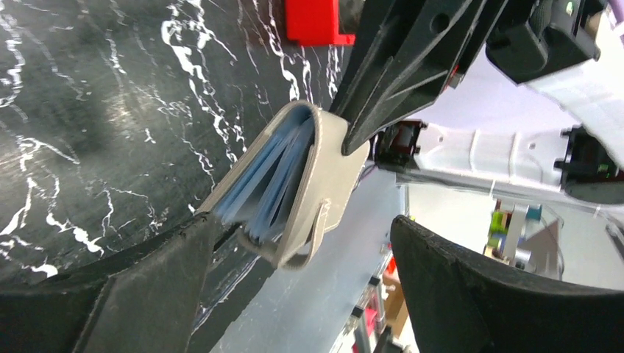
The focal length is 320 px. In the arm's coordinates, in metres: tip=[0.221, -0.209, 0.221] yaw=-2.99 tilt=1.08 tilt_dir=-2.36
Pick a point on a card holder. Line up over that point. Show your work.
Card holder: at (282, 191)
Where the gripper would land: (294, 215)
Error right in the image ≈ -0.001 m
Error up in the image ≈ 0.011 m
Image right, in the arm's axes = (cos(yaw), sin(yaw)) = (cos(-2.99), sin(-2.99)) = (-0.989, -0.151)
Image up, in the arm's axes = (-sin(yaw), cos(yaw)) = (0.151, -0.989)
Move = error right * image right + error up * image up = -0.001 * (-0.989, -0.151) + 0.011 * (0.151, -0.989) = (0.003, -0.011) m
Goal = tip + move = (0.221, -0.209) + (0.003, -0.011) = (0.224, -0.220) m
Distance to move = sqrt(0.003^2 + (-0.011)^2) = 0.011 m
Lined up to begin with (within 0.02 m)? 0.011 < 0.02, so yes
